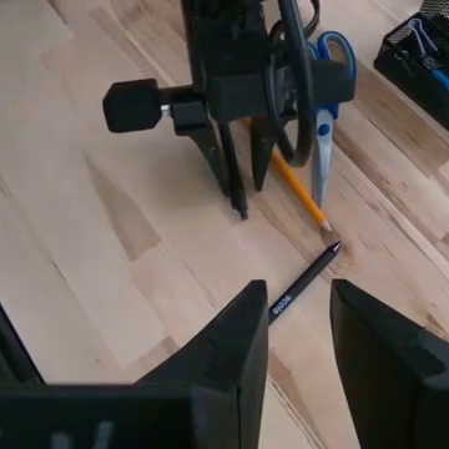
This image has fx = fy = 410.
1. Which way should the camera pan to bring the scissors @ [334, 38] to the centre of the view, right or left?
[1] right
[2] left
1
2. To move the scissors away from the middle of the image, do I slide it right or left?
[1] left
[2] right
2
